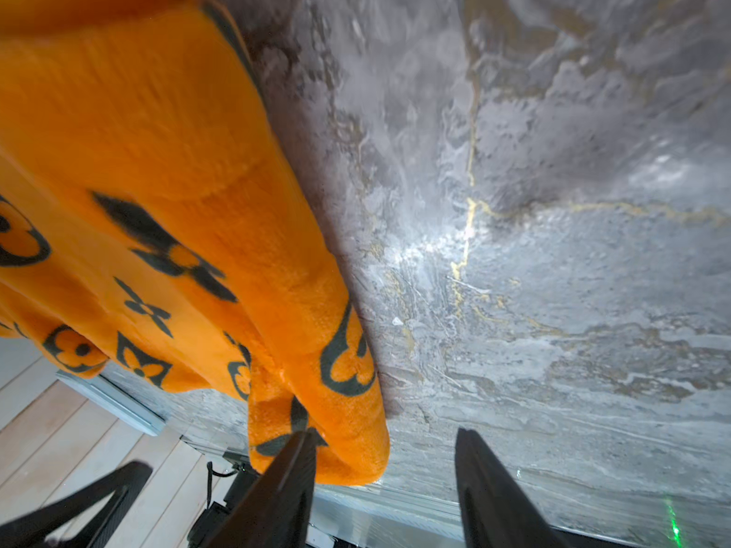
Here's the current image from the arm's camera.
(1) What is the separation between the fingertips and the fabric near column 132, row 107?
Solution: about 0.109 meters
